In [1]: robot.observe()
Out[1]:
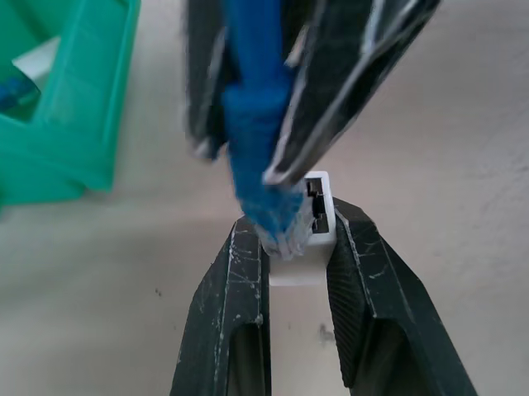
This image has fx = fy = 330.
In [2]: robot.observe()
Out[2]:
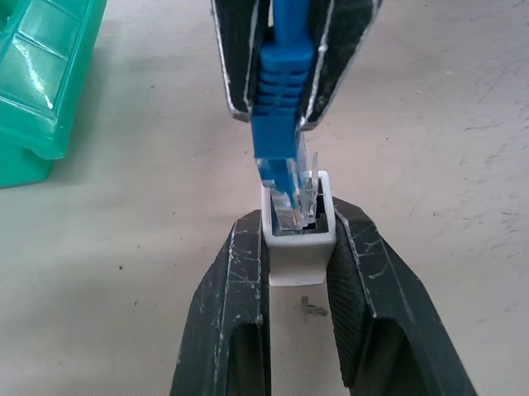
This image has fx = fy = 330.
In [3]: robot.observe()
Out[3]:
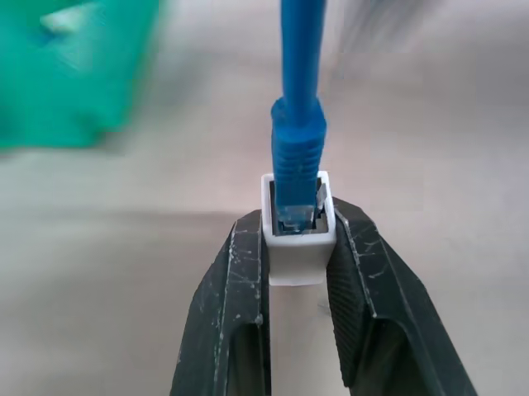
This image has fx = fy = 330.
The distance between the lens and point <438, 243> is 12 cm.
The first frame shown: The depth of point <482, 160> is 13 cm.
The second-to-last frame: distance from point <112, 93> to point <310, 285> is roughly 13 cm
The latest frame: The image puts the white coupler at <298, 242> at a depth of 8 cm.
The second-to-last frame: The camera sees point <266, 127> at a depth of 6 cm.
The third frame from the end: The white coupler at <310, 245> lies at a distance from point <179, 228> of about 7 cm.
